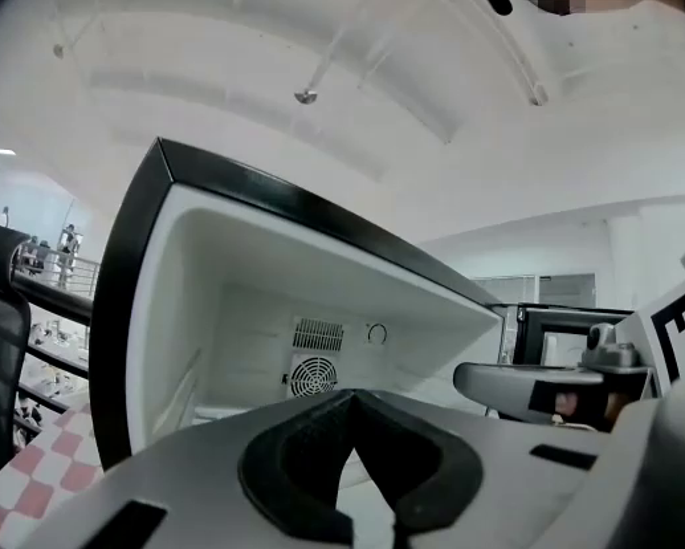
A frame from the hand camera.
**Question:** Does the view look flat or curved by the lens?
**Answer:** It looks curved, with wide-angle distortion bending the straight edges.

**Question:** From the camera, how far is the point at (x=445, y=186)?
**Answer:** 1.96 m

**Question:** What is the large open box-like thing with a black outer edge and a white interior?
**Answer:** A mini fridge

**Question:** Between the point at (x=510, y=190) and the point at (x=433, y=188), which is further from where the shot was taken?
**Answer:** the point at (x=433, y=188)

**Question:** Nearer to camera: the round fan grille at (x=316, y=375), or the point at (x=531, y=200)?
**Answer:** the round fan grille at (x=316, y=375)

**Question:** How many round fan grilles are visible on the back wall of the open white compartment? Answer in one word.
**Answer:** One

